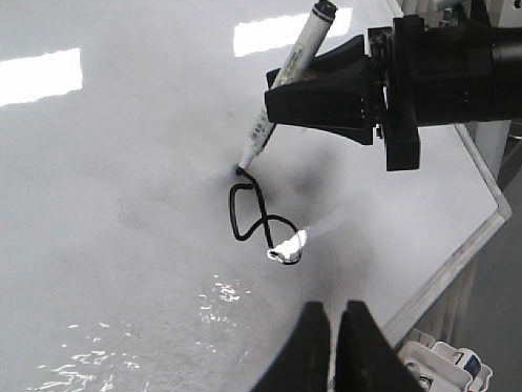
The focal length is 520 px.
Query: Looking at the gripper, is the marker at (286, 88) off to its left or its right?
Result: Going by the photo, left.
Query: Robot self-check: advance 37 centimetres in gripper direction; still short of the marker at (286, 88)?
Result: nope
